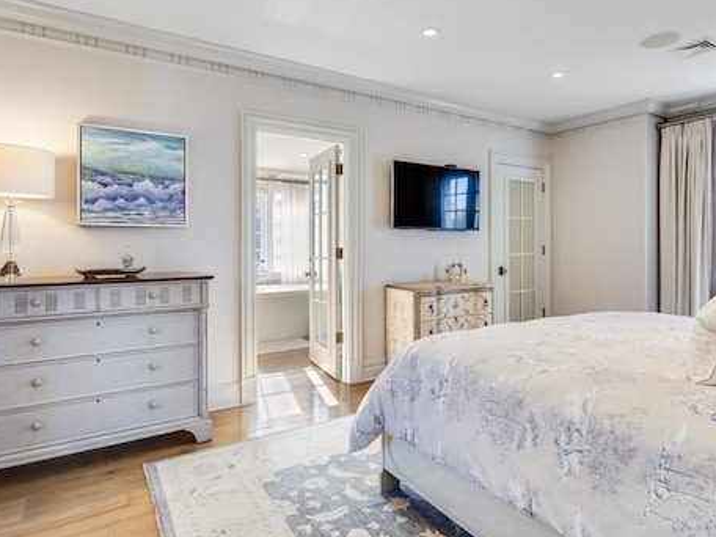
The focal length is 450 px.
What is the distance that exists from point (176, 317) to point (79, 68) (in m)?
1.67

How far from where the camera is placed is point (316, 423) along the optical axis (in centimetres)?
313

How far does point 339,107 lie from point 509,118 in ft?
6.78

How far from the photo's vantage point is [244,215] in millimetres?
3419

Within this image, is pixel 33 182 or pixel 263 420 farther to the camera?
pixel 263 420

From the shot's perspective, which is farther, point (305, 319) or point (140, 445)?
point (305, 319)

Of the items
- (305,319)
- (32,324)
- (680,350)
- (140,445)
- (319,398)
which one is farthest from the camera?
(305,319)

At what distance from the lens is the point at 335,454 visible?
2.64m

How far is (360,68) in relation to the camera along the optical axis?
11.5 feet

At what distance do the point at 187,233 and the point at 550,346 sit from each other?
2499 millimetres

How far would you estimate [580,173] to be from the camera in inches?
191

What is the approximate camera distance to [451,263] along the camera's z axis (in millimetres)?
4505

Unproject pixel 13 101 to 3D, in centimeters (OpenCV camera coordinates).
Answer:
(-199, -98, 277)

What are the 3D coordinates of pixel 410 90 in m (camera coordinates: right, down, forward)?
(0.48, -1.61, 3.99)

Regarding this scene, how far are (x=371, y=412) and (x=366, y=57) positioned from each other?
2.48 metres

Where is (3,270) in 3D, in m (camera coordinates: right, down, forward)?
(-1.89, 0.01, 2.61)

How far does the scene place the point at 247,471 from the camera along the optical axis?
248 cm

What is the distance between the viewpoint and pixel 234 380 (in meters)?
3.50

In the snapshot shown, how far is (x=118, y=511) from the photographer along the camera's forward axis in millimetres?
2216

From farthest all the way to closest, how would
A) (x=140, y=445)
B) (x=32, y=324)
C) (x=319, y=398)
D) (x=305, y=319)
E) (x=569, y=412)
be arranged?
(x=305, y=319) → (x=319, y=398) → (x=140, y=445) → (x=32, y=324) → (x=569, y=412)

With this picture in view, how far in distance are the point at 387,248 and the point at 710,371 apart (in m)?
2.95

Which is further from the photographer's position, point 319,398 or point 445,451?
point 319,398

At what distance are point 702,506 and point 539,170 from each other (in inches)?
183
